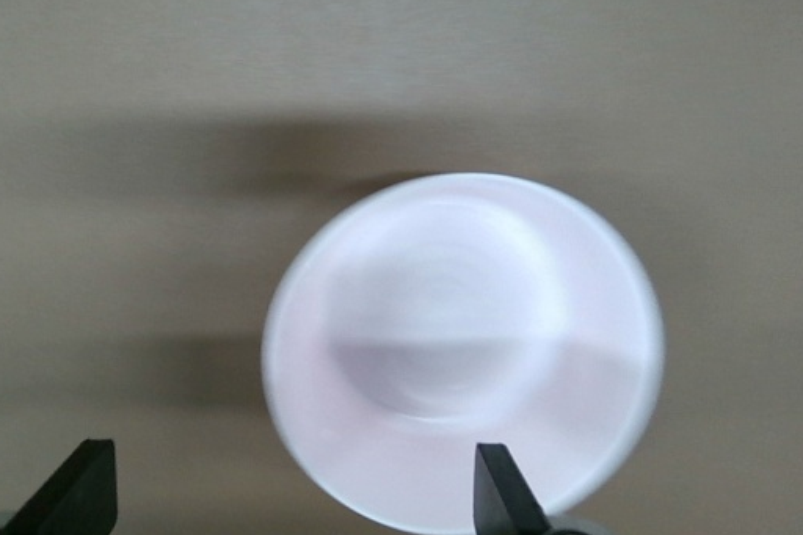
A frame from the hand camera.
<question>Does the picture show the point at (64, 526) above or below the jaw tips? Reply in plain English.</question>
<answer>In the picture, the point at (64, 526) is below the jaw tips.</answer>
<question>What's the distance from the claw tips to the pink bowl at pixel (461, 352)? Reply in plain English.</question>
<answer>About 8.8 cm straight-line.</answer>
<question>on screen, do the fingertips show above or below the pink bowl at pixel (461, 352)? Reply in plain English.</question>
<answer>The fingertips appear below the pink bowl at pixel (461, 352) in the picture.</answer>
